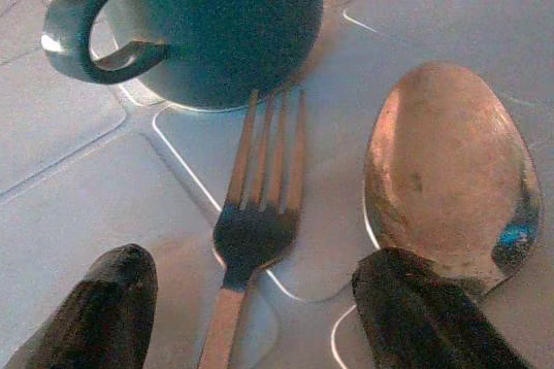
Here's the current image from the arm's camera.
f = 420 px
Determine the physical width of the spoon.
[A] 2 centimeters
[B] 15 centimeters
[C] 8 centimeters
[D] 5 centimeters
D
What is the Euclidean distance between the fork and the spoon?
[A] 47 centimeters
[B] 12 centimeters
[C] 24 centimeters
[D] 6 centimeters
D
